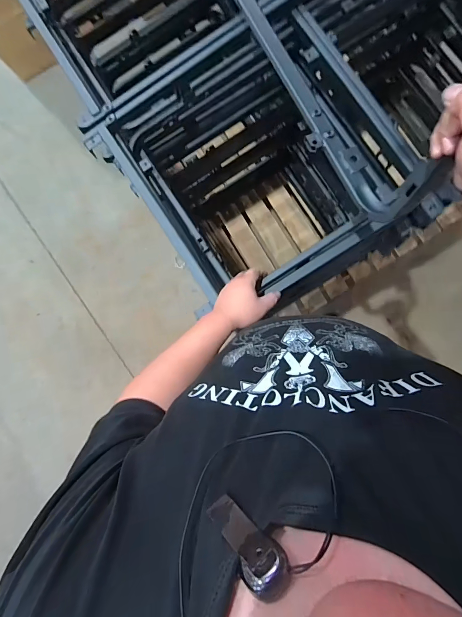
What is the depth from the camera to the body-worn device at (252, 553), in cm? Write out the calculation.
Opposite edges: (220, 497), (281, 594)
Physical size parallel to the image plane ≈ 6.5 cm
Size in pixels = √((281 - 220)² + (594 - 497)²) = 115 px
Focal length ≈ 330 px
Distance = focal length × physical size / size in pixels = 330 × 6.5 / 115 = 18.7 cm
